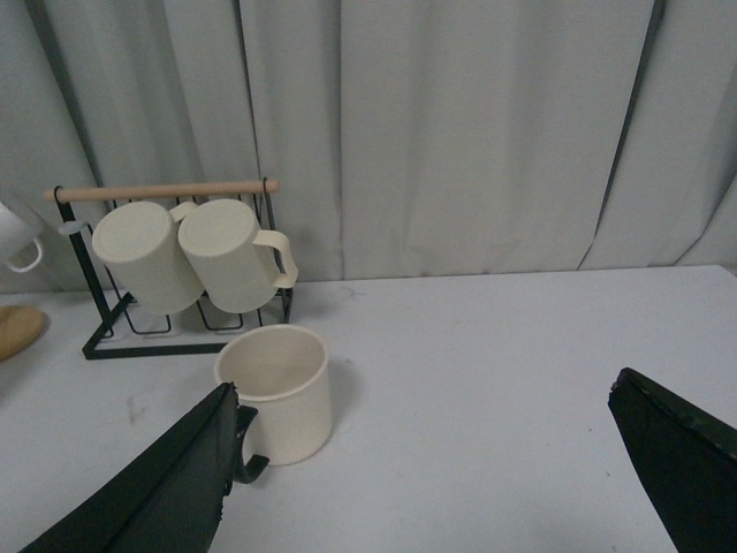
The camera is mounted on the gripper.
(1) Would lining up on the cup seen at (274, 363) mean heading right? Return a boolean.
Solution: false
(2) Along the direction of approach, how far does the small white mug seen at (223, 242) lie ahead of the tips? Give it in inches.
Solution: 12.1 in or so.
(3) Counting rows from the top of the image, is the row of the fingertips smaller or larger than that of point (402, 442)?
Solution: The row number is smaller for the fingertips.
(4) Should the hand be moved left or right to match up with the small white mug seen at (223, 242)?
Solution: Left, no doubt.
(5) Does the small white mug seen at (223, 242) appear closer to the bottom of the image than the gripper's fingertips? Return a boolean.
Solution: False.
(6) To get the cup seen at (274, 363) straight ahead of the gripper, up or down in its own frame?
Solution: For pointing at the cup seen at (274, 363), the required vertical shift in the tool frame is down.
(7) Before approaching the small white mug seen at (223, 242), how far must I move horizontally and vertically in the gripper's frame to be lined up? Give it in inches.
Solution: It's 5.6 in to the left and 4.3 in down.
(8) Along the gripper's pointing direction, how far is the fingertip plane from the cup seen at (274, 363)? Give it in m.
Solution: It's 0.262 m.
